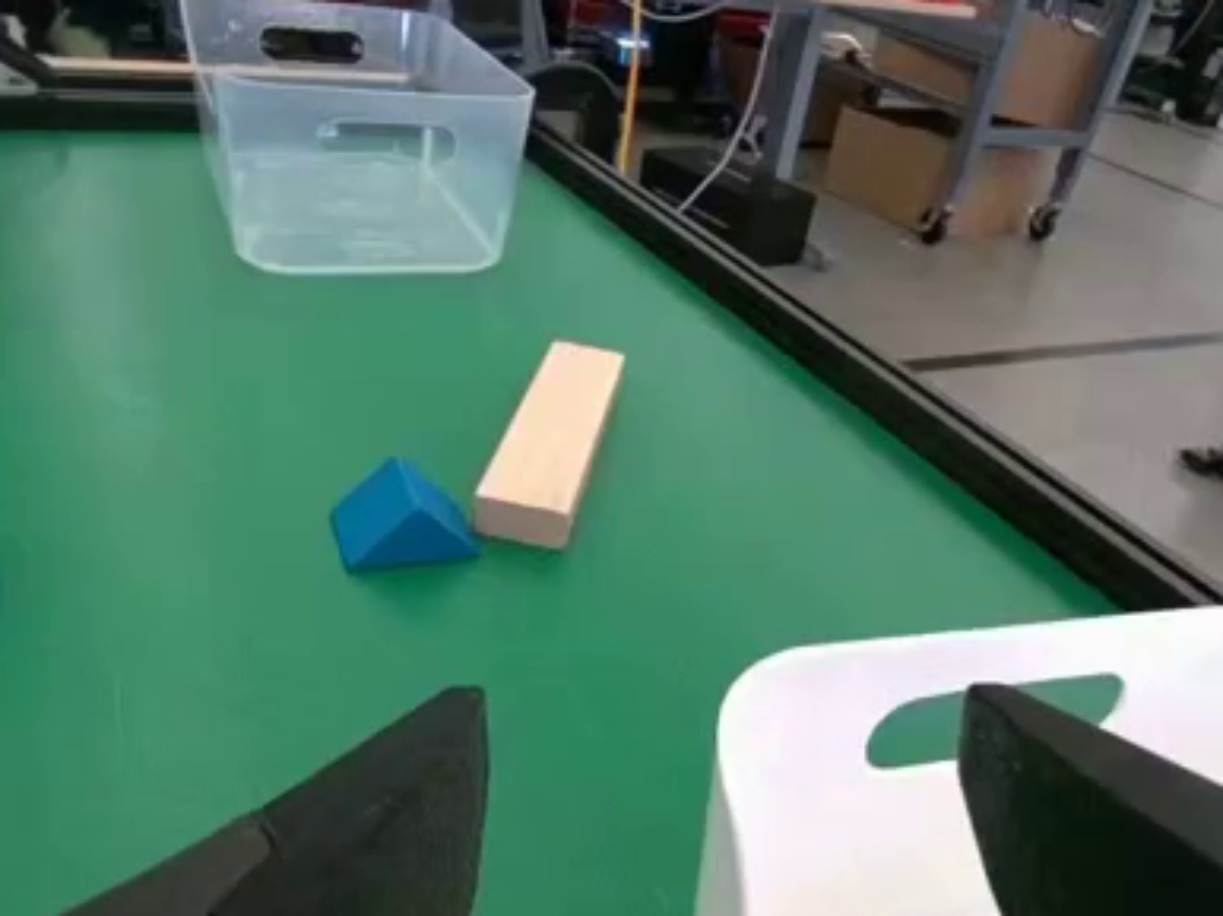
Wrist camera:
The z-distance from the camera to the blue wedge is 11.3 inches.
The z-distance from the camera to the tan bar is 13.4 inches.
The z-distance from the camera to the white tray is 8.3 inches.
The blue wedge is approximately 1.5 inches in width.
